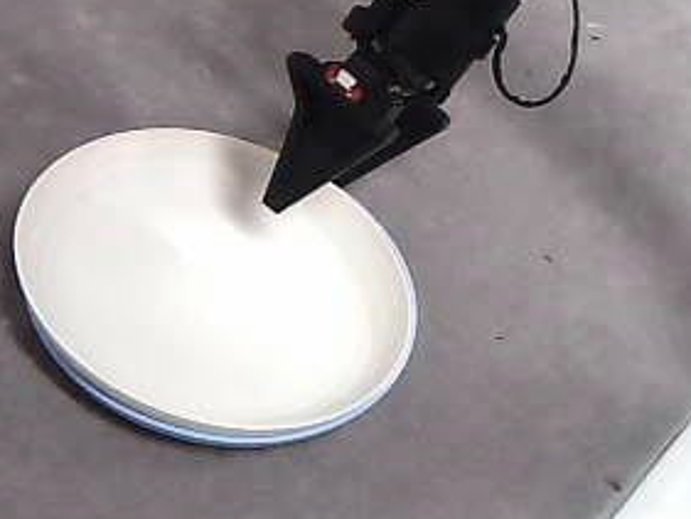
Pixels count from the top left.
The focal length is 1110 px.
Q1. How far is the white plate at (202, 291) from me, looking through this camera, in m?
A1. I'd say 0.589 m.

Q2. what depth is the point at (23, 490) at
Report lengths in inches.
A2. Around 19.6 in.

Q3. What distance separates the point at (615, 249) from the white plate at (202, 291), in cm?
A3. roughly 27.7 cm

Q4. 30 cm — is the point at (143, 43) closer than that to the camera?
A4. no

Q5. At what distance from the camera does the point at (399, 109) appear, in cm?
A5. That's 57.1 cm.

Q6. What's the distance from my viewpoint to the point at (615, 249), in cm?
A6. It's about 70.9 cm away.

